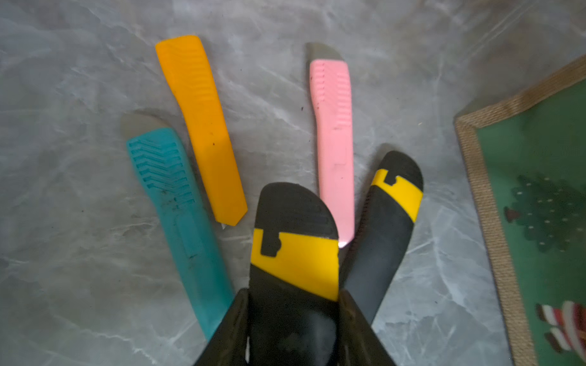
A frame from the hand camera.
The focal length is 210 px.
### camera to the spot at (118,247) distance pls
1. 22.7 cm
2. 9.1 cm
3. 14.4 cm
3.

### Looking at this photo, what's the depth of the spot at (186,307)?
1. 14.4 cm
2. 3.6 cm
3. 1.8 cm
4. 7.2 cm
1.

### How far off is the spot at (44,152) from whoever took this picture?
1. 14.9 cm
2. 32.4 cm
1.

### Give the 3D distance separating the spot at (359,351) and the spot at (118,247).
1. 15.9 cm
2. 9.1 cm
1.

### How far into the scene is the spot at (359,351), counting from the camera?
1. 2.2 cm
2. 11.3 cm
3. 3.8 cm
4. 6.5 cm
4.

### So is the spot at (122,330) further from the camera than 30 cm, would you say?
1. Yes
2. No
2.

